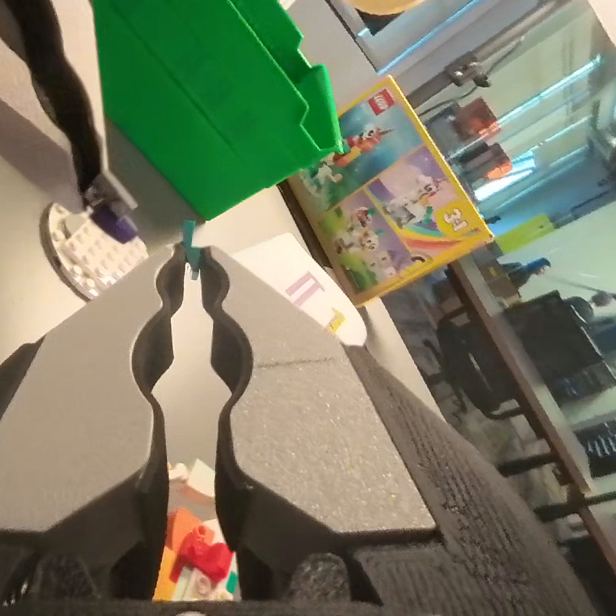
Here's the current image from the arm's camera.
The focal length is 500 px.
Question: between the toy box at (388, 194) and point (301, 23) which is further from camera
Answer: point (301, 23)

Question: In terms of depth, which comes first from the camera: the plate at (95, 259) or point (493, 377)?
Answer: plate at (95, 259)

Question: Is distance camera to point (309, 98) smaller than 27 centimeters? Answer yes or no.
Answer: no

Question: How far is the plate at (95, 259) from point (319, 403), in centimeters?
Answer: 16.7

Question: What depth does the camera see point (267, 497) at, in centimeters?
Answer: 7.0

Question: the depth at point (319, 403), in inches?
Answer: 3.4

